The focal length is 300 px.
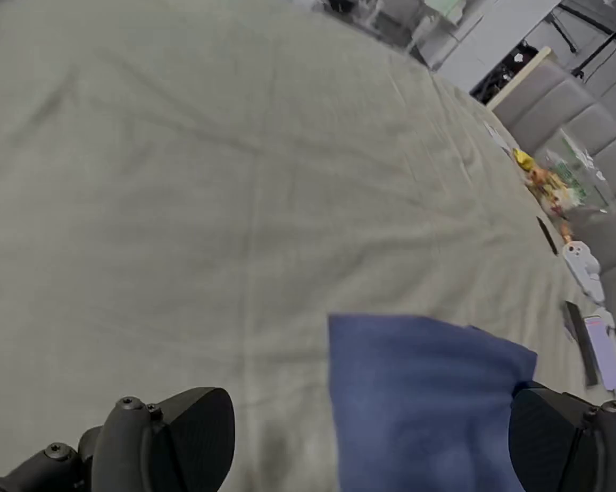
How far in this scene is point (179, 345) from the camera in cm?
15.6

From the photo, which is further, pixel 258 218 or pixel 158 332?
pixel 258 218

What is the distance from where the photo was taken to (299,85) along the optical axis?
375mm

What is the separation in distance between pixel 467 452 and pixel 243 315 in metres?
0.19

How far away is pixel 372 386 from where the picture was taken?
0.614ft

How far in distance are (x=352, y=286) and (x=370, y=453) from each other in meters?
0.12

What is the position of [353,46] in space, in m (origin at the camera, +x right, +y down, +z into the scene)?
(0.086, -0.479, 0.621)

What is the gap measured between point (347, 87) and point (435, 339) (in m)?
0.40

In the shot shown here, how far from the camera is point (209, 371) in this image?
0.510 ft

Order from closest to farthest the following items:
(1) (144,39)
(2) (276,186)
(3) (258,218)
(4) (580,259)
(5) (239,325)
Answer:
(5) (239,325)
(3) (258,218)
(2) (276,186)
(1) (144,39)
(4) (580,259)

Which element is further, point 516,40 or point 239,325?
point 516,40

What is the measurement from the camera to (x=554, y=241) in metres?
0.54

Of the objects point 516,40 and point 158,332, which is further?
point 516,40

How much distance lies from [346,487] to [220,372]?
0.330 feet

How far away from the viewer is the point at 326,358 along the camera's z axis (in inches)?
7.40

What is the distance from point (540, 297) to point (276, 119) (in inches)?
17.63

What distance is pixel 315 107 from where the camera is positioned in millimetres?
359

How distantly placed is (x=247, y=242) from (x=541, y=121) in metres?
1.08

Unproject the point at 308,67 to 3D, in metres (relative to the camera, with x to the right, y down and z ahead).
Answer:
(-0.011, -0.279, 0.426)

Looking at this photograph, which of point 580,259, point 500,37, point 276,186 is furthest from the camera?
point 500,37

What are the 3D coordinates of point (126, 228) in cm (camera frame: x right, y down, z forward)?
(-11.8, -1.1, 17.7)

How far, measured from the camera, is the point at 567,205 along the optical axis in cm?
54.9

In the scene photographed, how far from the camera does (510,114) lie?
35.38 inches
